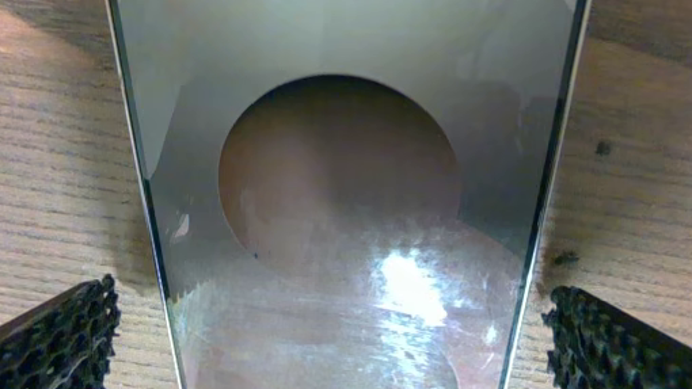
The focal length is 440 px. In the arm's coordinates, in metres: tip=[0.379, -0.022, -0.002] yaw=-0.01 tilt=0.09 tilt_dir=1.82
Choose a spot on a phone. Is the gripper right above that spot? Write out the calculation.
Phone: at (346, 41)
Spot straight below the gripper: (339, 287)
Error right in the image: about 0.000 m
Error up in the image: about 0.056 m
Image right, in the arm's axes = (cos(yaw), sin(yaw)) = (cos(-0.01), sin(-0.01)) = (1.000, -0.010)
Image up, in the arm's axes = (-sin(yaw), cos(yaw)) = (0.010, 1.000)
Move = error right * image right + error up * image up = 0.000 * (1.000, -0.010) + 0.056 * (0.010, 1.000) = (0.001, 0.056) m
Goal = tip + move = (0.379, -0.022) + (0.001, 0.056) = (0.380, 0.034) m
Length of the move = sqrt(0.001^2 + 0.056^2) = 0.056 m
Lined up (within 0.02 m)? 0.056 >= 0.02, so no
